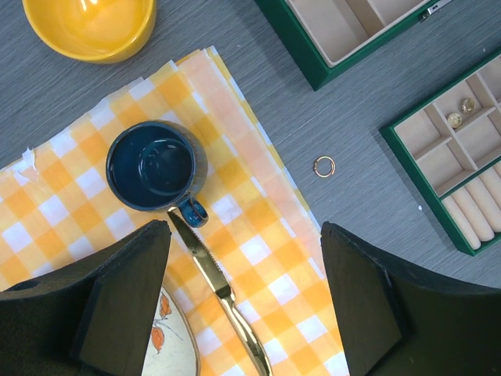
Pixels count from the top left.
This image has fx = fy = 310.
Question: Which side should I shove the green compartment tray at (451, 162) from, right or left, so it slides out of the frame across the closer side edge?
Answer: left

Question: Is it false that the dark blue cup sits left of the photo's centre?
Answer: no

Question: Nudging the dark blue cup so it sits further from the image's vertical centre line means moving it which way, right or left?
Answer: left

